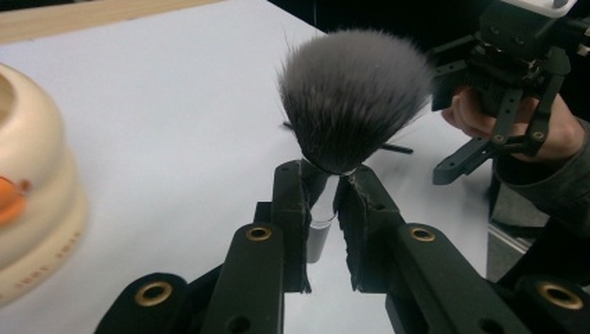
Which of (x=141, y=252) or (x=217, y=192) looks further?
(x=217, y=192)

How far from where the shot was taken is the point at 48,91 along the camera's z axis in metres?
0.271

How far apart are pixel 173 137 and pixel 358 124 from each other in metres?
0.249

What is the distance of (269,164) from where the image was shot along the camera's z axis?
294 millimetres

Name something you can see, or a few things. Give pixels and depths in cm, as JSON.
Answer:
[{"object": "brush", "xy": [354, 98], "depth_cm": 6.5}]

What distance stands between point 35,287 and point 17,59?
0.769 ft

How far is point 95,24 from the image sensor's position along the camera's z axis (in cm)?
39.6

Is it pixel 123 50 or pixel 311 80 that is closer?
pixel 311 80

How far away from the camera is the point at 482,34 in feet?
0.725

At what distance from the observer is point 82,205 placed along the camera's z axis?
0.187 metres

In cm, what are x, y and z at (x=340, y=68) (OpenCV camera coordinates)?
(1.0, -2.2, 6.7)

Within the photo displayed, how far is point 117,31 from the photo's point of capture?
363mm

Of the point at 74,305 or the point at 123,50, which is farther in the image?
the point at 123,50

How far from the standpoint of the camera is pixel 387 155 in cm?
36.4

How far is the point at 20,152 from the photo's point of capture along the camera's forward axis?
0.400ft

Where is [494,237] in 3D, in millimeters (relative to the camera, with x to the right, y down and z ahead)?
(833, 293, 1253)

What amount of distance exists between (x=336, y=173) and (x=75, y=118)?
0.897ft

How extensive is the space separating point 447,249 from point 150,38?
416 millimetres
